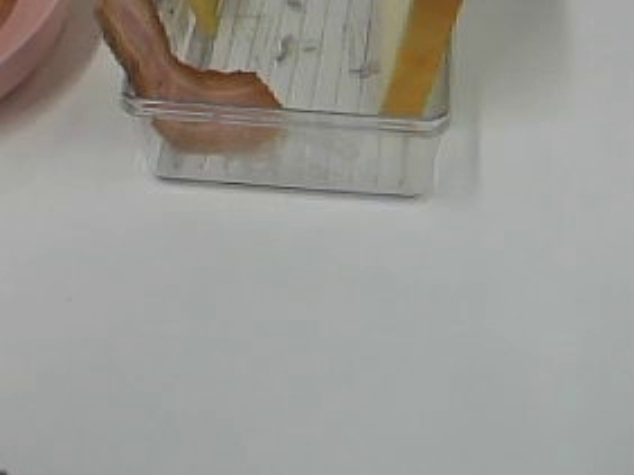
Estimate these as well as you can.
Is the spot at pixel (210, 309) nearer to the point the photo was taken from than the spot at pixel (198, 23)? Yep.
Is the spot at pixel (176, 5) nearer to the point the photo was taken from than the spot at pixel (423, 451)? Nope.
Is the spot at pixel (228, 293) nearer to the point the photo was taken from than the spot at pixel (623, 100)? Yep.
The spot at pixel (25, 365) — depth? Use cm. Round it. 42
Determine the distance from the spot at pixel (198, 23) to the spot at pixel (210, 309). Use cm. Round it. 16
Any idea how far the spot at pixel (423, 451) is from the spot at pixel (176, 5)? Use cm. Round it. 24
